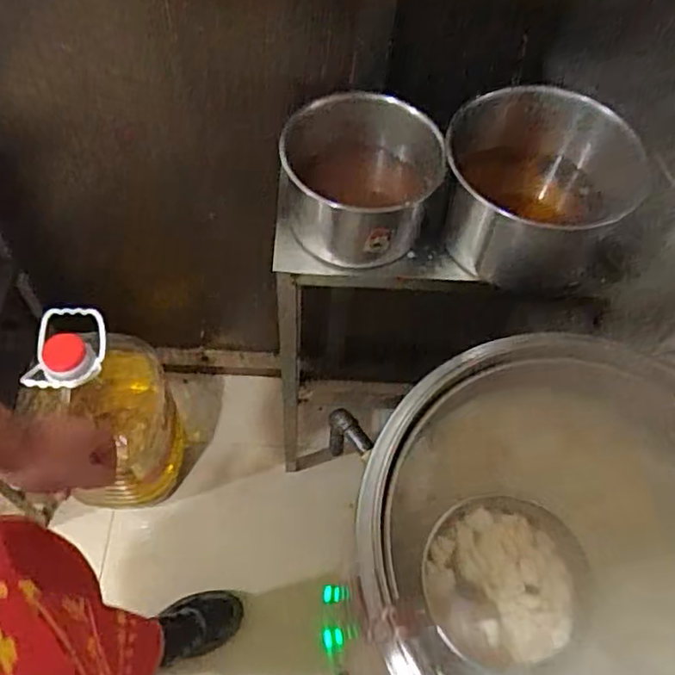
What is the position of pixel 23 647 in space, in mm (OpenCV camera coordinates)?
(-175, 173, 354)

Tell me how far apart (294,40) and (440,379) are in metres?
0.555

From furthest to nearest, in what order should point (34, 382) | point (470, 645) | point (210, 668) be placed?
point (210, 668) > point (34, 382) > point (470, 645)

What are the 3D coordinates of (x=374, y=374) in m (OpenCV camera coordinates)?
(0.091, 0.093, 1.584)

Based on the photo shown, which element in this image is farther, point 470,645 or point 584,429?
point 584,429

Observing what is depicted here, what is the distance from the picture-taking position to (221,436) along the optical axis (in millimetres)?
1580

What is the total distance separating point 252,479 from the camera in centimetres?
153.1

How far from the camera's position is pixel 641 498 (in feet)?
2.534

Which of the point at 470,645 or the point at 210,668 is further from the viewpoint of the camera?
the point at 210,668

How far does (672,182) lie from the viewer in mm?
917

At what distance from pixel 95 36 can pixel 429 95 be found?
0.524 m

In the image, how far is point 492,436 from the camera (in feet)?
2.683

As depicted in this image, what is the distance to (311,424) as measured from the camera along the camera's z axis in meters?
1.571

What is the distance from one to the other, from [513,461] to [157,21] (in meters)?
0.755

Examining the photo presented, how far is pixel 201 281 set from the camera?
142.9 centimetres

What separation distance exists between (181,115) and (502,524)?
2.652ft

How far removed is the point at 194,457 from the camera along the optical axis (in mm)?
1554

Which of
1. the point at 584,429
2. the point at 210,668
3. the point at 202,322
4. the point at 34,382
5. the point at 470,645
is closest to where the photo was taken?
the point at 470,645

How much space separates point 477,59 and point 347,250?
0.417 metres

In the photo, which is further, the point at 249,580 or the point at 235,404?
the point at 235,404

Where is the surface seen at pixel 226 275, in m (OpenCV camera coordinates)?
(-0.249, -0.138, 1.421)

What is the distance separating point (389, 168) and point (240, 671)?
104.3 centimetres

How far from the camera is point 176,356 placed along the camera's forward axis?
160.5 cm
